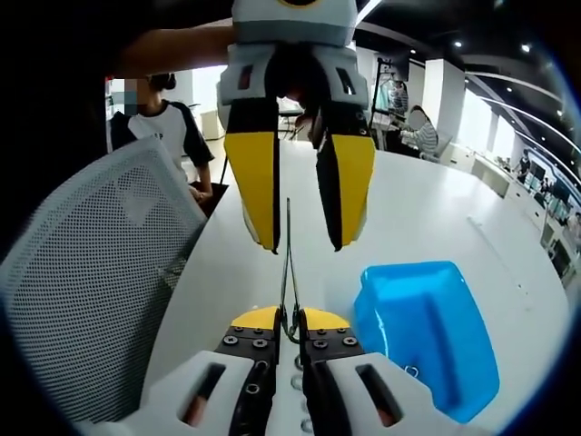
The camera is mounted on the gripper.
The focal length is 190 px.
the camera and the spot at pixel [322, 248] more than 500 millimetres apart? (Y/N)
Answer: N
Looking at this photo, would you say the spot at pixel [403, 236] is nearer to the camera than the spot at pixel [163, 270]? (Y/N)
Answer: N
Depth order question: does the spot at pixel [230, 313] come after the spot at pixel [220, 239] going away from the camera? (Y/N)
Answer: N
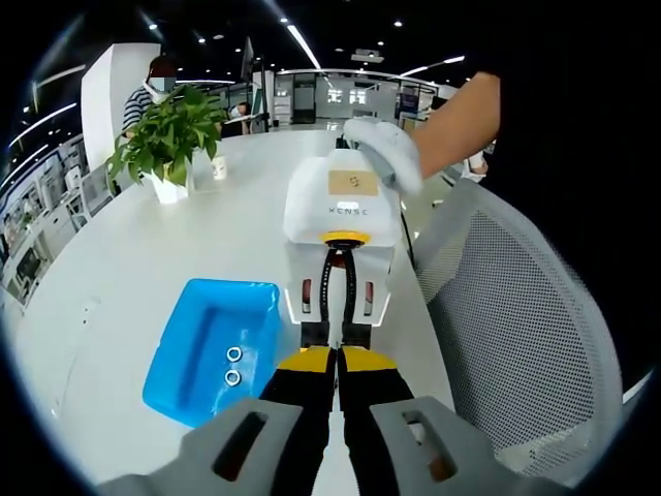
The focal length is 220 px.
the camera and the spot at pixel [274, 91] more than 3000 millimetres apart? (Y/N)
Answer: Y
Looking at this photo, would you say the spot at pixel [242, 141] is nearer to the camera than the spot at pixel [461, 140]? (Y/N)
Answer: N
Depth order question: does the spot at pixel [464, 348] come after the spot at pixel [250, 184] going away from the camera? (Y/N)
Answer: N
